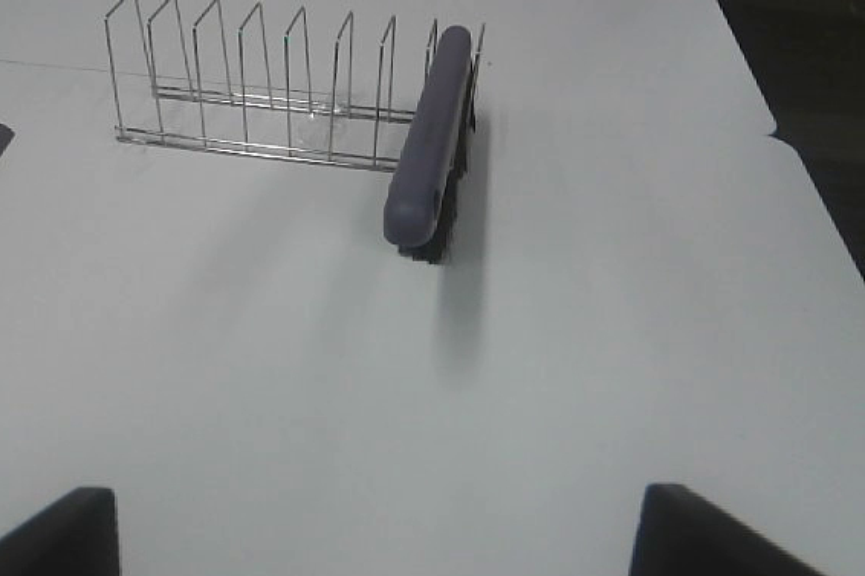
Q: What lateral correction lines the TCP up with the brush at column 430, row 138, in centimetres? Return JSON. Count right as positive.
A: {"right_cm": 3.9}
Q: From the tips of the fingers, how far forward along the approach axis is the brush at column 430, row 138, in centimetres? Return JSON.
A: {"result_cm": 36.1}
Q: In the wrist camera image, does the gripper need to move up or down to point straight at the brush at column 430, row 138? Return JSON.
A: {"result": "up"}
